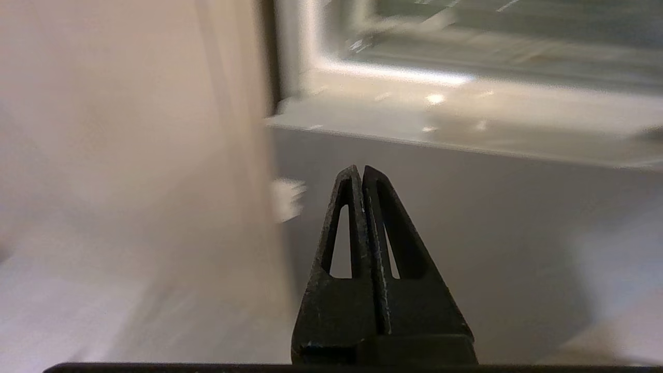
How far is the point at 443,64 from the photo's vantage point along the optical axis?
1.303ft

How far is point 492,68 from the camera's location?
0.390 m

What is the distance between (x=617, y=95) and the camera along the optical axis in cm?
37.4

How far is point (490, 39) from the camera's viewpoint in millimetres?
376

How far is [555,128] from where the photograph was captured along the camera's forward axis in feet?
1.309

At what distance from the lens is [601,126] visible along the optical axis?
15.42 inches

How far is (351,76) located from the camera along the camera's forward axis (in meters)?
0.415

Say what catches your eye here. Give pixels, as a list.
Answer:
- tape scrap (287, 199)

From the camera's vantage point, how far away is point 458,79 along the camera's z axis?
1.293 ft
